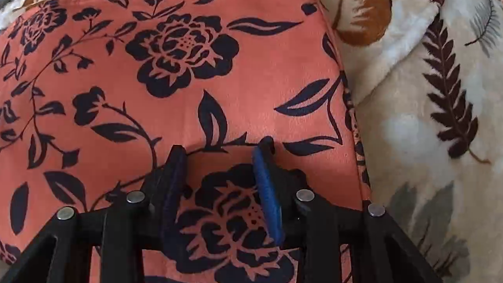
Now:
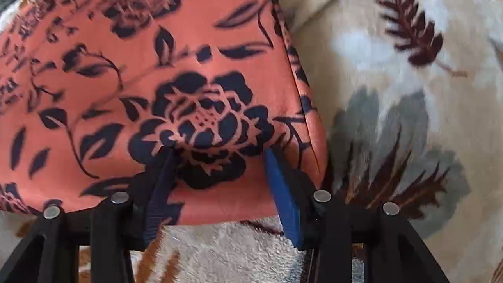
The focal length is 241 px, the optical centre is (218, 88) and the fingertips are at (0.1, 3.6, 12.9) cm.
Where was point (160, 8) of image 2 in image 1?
[203, 62]
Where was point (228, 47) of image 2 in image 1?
[292, 140]
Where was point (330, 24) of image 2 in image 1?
[382, 104]
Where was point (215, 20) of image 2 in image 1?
[277, 98]
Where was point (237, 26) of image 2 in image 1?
[304, 112]
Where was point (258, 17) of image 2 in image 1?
[328, 102]
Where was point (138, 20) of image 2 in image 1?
[173, 72]
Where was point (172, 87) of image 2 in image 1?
[225, 179]
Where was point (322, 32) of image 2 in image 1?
[374, 114]
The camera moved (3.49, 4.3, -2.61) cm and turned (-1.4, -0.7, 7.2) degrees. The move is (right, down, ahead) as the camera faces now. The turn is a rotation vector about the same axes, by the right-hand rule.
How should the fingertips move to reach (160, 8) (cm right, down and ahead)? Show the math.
In image 1: (203, 62)
Lens distortion: too large to triangulate
Estimated depth ≈ 17.4 cm
Right of the camera ≈ -4.5 cm
Down from the camera ≈ -6.1 cm
From the fingertips = (right, down, depth) − fingertips = (-4.5, -6.1, 17.4) − (0.1, 3.6, 12.9) = (-4.6, -9.7, 4.5) cm
Would the fingertips close on that exact spot? no
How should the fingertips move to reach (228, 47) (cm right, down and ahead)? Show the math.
In image 1: (292, 140)
Lens distortion: small
With the camera's turn undone = (292, 140) rotated by (1.4, 0.7, -7.2) degrees = (300, 124)
Disparity in y = 124 − 47 = 77 px
Pixels from centre = 124 − 88 = 36 px
Depth = (focal length × move down − pixels from centre × move ahead) ÷ disparity = (241 × 4.3 − 36 × (-2.61)) ÷ 77 = (1036.3 − (-93.96)) ÷ 77 = 1130.26 ÷ 77 = 14.7 cm
Right of the camera = (x − centre x) × depth ÷ focal length = (228 − 218) × 14.7 ÷ 241 = 0.6 cm
Down from the camera = (y − centre y) × depth ÷ focal length = (47 − 88) × 14.7 ÷ 241 = -2.5 cm
From the fingertips = (right, down, depth) − fingertips = (0.6, -2.5, 14.7) − (0.1, 3.6, 12.9) = (0.5, -6.1, 1.8) cm
Would the fingertips close on that exact spot? no
